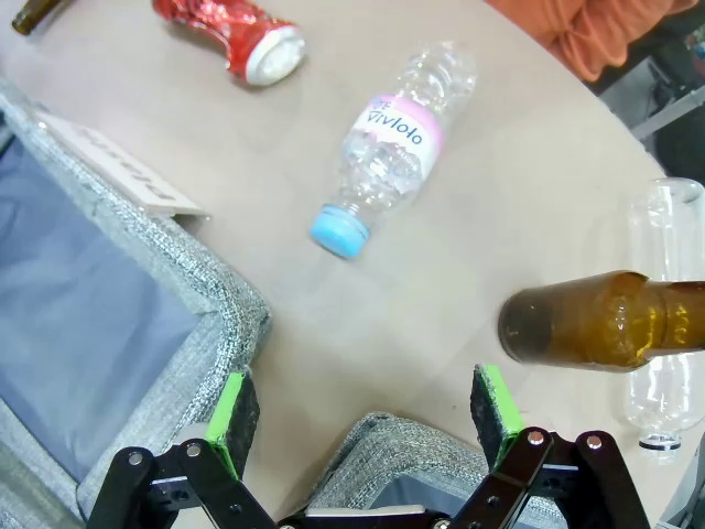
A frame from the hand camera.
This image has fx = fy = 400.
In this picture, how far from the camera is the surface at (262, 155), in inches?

Somewhere near 10.1 in.

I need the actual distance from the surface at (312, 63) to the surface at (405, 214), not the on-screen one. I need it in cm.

Best guess: 13.6 cm.

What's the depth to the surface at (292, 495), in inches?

The camera is 9.1 in from the surface at (292, 495).

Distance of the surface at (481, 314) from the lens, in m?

0.263 m.

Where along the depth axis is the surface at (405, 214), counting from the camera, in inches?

It's roughly 10.4 in from the lens.

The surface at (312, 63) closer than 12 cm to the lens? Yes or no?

No.

